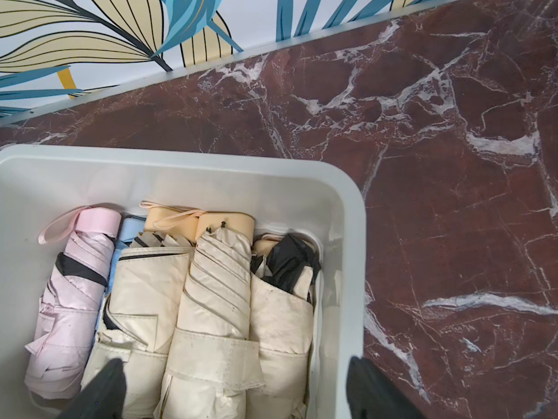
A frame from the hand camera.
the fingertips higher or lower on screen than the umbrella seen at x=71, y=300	lower
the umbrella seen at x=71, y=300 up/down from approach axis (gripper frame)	down by 10.3 centimetres
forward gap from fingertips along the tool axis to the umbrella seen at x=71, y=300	13.8 centimetres
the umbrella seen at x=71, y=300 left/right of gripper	left
